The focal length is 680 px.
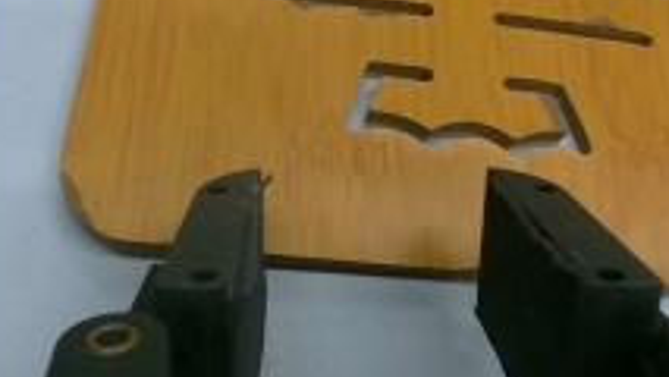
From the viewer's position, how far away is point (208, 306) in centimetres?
6.8

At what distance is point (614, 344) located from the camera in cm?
7.0

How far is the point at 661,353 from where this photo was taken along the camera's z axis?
0.223ft

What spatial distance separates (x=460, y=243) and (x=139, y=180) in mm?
48

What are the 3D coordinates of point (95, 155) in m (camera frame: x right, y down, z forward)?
(-0.034, -0.005, 0.096)

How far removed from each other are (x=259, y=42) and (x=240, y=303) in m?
0.05

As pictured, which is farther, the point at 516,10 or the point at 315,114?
the point at 516,10

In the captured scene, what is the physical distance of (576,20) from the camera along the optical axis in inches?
5.26

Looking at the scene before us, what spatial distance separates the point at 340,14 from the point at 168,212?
1.91 inches

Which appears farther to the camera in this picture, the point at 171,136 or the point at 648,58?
the point at 648,58

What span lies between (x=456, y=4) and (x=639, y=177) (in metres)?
0.04

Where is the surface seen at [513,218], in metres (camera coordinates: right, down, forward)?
(0.022, 0.004, 0.085)

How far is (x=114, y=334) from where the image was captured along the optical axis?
0.07 meters

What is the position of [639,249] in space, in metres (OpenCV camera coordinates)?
(0.048, 0.010, 0.108)

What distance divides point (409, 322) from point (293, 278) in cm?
1.8

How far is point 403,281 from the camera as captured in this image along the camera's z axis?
0.328 feet

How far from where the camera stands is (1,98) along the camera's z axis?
100 millimetres

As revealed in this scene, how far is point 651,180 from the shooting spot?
119mm

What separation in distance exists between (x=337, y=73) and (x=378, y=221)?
0.03 m

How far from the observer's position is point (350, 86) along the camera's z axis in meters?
0.11

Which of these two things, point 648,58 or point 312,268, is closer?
point 312,268
